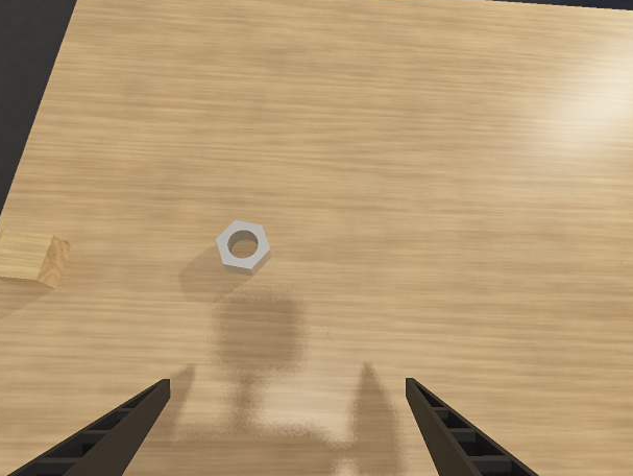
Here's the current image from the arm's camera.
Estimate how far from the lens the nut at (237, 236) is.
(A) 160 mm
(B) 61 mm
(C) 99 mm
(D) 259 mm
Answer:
(D) 259 mm
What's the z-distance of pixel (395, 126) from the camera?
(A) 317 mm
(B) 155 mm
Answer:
(A) 317 mm
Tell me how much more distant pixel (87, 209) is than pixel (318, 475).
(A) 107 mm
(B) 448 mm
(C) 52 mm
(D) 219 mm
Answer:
(C) 52 mm
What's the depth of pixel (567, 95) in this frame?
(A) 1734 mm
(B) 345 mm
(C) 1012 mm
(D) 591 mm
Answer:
(B) 345 mm
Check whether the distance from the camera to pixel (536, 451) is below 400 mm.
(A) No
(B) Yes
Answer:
(B) Yes
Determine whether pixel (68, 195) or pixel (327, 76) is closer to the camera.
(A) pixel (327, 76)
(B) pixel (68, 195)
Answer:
(B) pixel (68, 195)
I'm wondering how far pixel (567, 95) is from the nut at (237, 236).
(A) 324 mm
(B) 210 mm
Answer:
(A) 324 mm
